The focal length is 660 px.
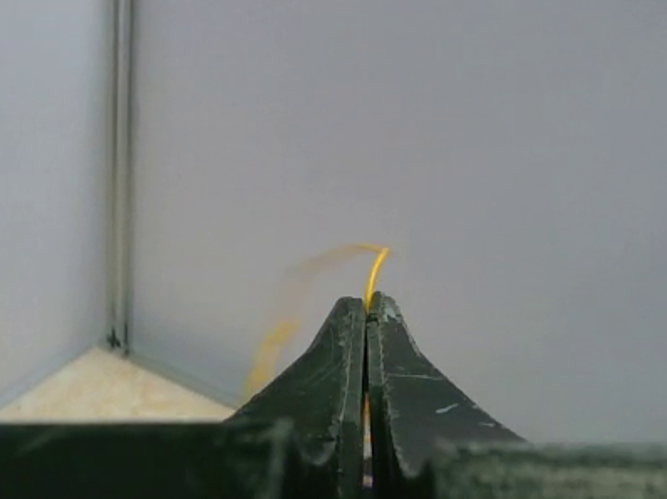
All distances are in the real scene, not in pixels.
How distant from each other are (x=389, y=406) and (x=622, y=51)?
0.673 m

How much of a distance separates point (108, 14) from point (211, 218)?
31.4 centimetres

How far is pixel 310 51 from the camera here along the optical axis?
0.804 m

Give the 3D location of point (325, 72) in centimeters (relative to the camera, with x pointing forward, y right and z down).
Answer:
(80.5, -0.9, -21.9)

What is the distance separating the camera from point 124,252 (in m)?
1.061

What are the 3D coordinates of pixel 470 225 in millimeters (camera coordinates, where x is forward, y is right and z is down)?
(795, 167, -30)

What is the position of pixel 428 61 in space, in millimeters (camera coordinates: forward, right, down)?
(743, 109, -217)

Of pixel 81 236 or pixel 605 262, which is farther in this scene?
pixel 81 236

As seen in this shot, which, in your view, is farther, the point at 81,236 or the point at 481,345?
the point at 81,236

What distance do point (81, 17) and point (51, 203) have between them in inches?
10.03

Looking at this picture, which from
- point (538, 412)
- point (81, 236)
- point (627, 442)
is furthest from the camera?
point (81, 236)

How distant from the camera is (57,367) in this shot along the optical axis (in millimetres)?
1031

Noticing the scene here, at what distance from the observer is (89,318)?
1073 mm

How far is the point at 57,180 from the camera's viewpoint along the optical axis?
91.4cm

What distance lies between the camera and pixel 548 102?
701mm

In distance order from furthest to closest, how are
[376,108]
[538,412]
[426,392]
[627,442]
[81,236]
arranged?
[81,236] > [538,412] > [376,108] > [426,392] > [627,442]

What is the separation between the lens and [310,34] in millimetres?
796

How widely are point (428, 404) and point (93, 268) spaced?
103.2 cm

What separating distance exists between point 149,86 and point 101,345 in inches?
17.78

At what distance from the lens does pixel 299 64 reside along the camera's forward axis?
817 mm

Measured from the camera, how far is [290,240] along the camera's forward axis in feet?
3.025

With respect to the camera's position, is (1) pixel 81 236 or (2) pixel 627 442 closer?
(2) pixel 627 442

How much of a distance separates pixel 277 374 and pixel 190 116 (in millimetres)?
409
